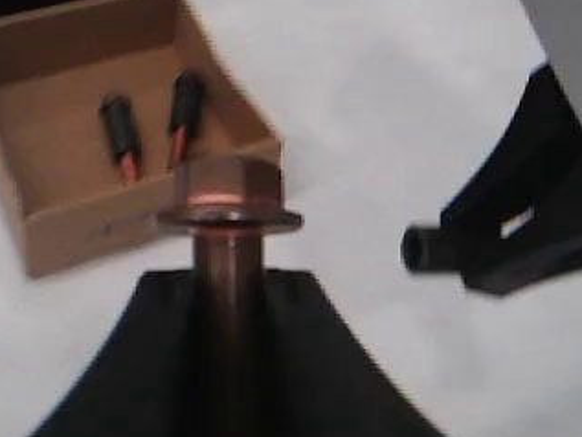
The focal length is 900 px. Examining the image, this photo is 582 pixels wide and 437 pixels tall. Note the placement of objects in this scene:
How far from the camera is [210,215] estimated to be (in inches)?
4.31

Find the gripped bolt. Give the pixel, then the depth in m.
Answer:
[230, 199], 0.110 m

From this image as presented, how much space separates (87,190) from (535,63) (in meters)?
0.341

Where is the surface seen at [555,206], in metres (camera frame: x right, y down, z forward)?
(0.076, -0.004, 0.274)

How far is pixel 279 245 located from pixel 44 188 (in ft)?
0.460

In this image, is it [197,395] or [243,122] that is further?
[243,122]

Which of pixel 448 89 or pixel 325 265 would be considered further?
pixel 448 89

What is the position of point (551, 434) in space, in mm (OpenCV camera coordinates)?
(130, 106, 491)

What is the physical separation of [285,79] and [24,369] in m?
0.265

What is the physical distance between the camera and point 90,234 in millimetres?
477

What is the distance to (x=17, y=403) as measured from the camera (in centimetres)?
44.4

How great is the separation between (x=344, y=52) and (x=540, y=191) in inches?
14.68

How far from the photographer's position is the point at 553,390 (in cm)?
50.6

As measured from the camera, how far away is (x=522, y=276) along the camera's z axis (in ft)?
0.955

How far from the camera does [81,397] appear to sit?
8.6 cm

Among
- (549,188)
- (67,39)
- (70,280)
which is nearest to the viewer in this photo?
(549,188)

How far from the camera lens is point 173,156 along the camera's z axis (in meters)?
0.537

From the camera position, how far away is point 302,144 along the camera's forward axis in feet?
1.904
